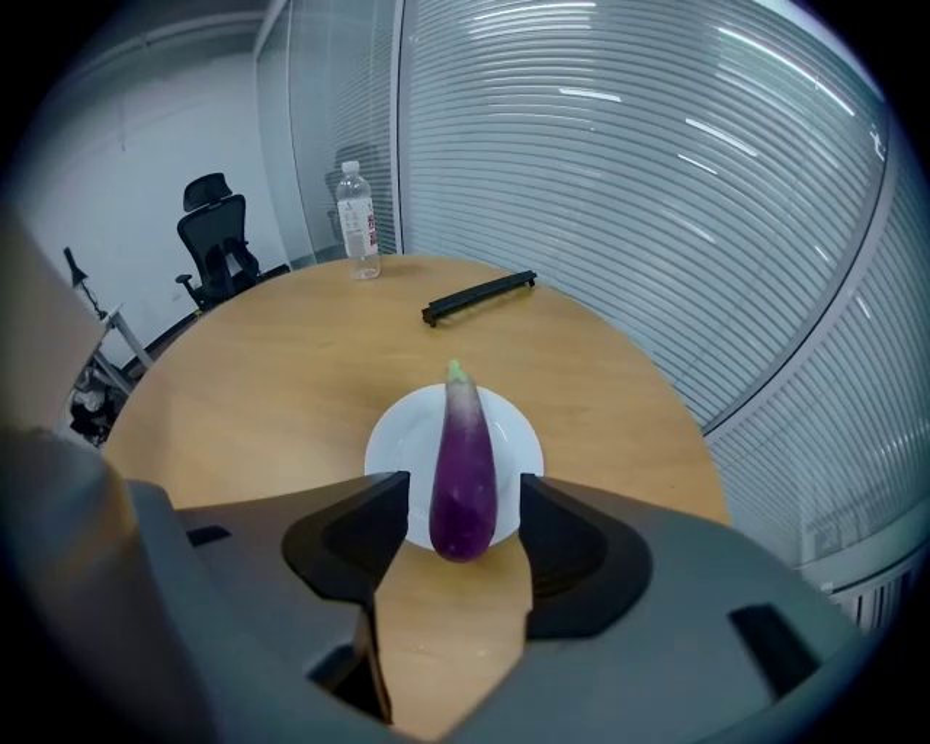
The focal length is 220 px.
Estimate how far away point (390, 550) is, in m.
0.072
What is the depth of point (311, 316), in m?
0.337
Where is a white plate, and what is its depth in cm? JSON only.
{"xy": [404, 438], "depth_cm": 19.9}
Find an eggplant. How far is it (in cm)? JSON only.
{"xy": [462, 507], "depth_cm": 12.3}
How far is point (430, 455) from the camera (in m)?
0.191
